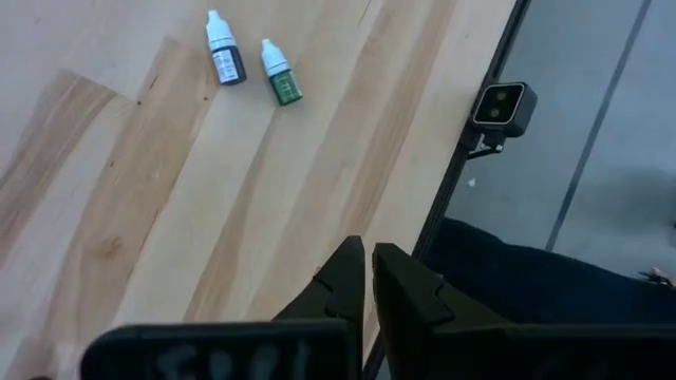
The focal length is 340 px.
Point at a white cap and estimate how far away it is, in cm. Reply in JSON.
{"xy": [276, 63], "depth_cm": 24.6}
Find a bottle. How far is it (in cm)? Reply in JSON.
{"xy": [226, 54], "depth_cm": 22.9}
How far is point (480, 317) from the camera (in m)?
0.061
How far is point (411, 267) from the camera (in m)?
0.083
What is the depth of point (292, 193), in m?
0.284
